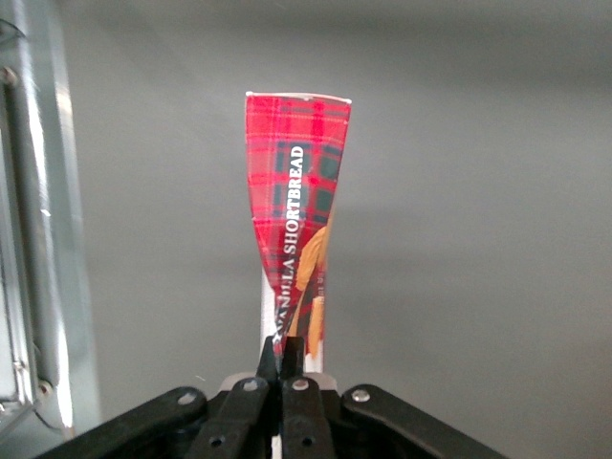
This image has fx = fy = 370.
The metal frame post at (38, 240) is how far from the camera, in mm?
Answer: 579 mm
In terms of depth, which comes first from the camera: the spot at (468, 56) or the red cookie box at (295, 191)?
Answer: the red cookie box at (295, 191)
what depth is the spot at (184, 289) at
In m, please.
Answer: 0.602 m
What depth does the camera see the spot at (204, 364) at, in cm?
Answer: 62.6 cm
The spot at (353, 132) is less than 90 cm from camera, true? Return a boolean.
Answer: true
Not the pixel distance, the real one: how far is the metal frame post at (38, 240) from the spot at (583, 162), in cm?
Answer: 86.5 cm
